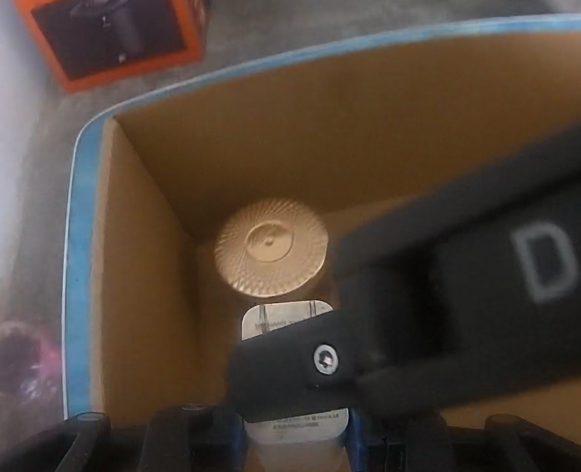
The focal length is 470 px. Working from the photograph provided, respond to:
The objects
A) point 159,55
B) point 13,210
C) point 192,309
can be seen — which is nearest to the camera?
point 192,309

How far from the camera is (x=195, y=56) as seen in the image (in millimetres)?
1167

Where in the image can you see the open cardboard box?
(424, 112)

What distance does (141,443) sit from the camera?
90 mm

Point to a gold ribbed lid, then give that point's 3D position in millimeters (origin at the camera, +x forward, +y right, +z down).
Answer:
(272,251), at (223, -8, 7)

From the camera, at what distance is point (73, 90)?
1.207 metres

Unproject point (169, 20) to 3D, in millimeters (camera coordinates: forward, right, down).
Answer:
(1063, -299, -537)

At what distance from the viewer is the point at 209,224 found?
266mm

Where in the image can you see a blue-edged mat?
(76, 251)

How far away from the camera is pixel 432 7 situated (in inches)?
46.51

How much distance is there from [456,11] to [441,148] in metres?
1.142

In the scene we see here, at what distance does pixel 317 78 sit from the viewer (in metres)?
0.206

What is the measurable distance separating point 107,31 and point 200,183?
104.5 cm

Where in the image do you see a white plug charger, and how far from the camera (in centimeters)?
(291, 431), 10.9 centimeters

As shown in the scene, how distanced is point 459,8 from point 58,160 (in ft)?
3.736

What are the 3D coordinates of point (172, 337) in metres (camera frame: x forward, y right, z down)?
(0.196, -0.051, 0.043)

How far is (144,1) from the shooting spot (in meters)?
1.004

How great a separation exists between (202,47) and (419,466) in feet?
4.090

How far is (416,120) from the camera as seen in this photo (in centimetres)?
23.5

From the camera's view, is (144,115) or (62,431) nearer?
(62,431)

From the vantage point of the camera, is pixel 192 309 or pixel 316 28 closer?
pixel 192 309
